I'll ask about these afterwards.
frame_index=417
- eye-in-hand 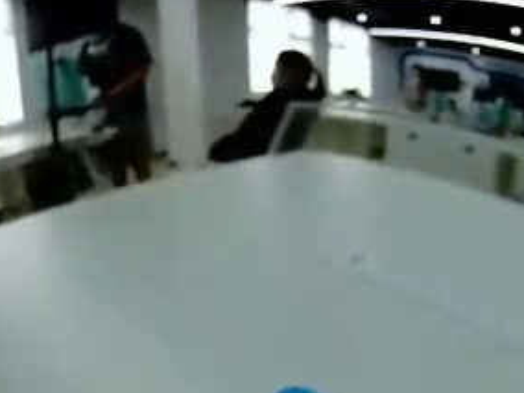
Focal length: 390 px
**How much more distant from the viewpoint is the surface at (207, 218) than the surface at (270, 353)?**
About 27.4 cm.

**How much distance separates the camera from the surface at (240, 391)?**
About 22.4 cm.

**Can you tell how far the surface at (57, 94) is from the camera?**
About 153.5 cm.

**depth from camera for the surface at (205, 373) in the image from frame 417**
About 24.0 cm.

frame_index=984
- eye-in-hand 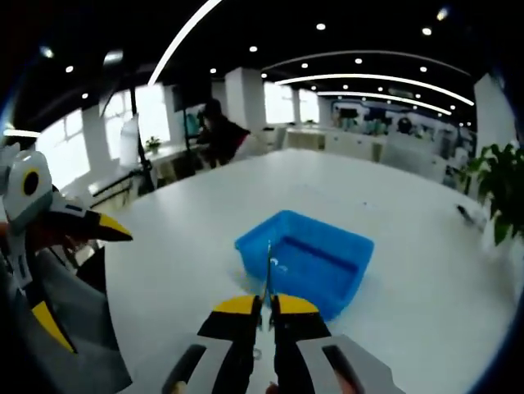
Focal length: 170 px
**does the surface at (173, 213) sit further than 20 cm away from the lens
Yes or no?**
Yes.

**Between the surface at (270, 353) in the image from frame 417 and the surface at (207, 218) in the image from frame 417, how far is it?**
About 29.8 cm.

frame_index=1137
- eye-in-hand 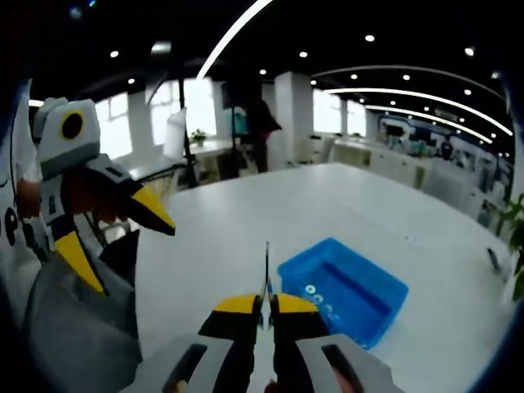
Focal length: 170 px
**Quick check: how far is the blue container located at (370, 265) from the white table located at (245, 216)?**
About 34.1 cm.

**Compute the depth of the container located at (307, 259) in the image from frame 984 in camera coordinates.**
About 27.2 cm.

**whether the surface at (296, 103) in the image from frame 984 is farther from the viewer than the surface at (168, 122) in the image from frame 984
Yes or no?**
Yes.

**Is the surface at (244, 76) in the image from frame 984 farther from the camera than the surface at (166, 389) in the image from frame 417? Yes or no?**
Yes.

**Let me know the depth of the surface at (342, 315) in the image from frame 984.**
About 17.7 cm.

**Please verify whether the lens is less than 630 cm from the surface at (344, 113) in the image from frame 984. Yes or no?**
Yes.

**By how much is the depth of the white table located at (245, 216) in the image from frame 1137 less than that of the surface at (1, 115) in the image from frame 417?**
291.6 cm.

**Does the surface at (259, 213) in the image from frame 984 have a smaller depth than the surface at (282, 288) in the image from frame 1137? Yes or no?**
No.

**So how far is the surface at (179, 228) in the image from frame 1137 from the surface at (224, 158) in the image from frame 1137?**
About 236.8 cm.

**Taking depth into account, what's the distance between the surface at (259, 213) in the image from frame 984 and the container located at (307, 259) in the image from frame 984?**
About 18.4 cm.

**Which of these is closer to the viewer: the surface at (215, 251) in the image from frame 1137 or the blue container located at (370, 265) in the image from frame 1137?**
The blue container located at (370, 265) in the image from frame 1137.

